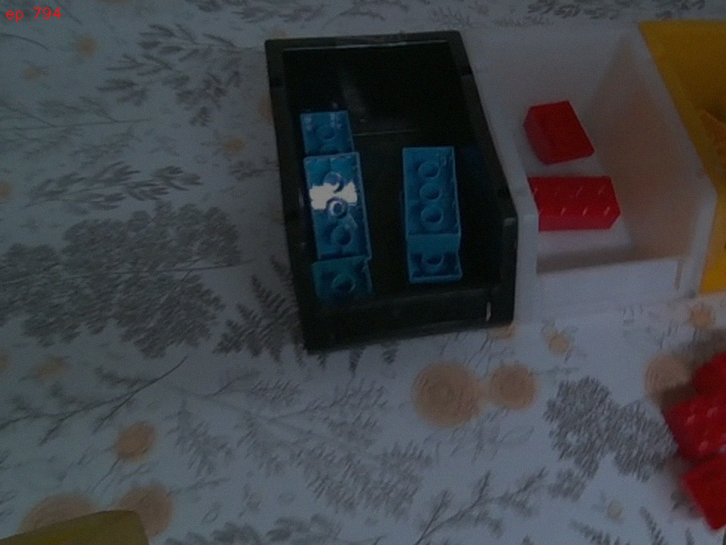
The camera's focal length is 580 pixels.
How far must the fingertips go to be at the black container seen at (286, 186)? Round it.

About 24 cm straight-line.

